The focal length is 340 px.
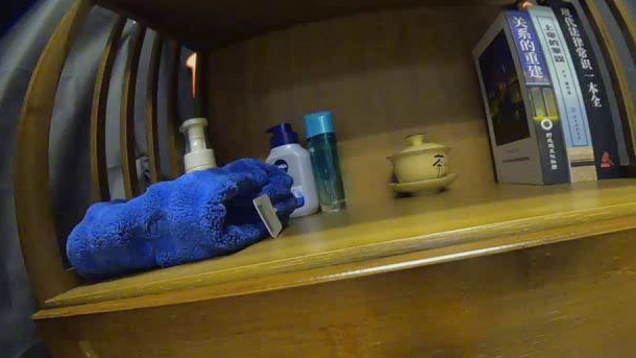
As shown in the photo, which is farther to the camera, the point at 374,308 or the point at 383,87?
the point at 383,87

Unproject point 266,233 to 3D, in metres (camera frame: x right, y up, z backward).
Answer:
(-0.042, -0.047, -0.268)

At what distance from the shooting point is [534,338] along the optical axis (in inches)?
4.41

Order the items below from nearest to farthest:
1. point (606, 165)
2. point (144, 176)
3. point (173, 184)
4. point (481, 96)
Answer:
point (173, 184) → point (606, 165) → point (144, 176) → point (481, 96)

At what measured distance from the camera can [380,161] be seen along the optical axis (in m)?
0.50

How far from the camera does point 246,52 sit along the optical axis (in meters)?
0.56

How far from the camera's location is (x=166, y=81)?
0.45m

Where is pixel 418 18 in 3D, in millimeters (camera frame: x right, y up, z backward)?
(138, 325, -509)

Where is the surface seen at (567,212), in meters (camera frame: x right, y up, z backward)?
(0.113, -0.012, -0.127)

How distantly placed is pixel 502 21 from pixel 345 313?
0.40m

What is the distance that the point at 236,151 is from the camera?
0.55 m

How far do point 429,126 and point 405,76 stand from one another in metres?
0.10

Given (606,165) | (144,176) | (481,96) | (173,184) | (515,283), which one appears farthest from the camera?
(481,96)

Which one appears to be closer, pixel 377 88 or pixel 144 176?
pixel 144 176

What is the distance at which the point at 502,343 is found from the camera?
115 mm

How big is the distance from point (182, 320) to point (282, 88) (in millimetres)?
461

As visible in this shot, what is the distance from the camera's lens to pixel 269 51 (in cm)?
55.5

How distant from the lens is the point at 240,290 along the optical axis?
0.15 metres

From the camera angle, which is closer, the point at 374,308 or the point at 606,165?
the point at 374,308

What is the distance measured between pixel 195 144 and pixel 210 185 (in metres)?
0.28

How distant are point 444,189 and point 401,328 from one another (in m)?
0.35

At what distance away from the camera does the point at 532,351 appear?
0.11 meters

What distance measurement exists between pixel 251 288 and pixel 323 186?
295 mm
